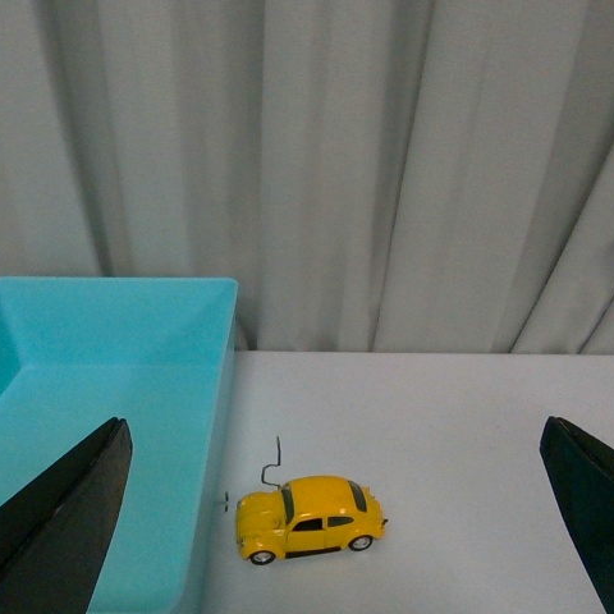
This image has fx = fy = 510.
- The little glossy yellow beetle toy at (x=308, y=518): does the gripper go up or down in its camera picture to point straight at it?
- In the wrist camera frame, the gripper points at the little glossy yellow beetle toy at (x=308, y=518) by going down.
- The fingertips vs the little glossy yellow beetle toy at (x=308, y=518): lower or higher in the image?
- In the image, the fingertips appear higher than the little glossy yellow beetle toy at (x=308, y=518).
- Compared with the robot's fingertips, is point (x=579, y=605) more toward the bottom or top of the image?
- Point (x=579, y=605) is nearer the bottom of the image than the robot's fingertips.
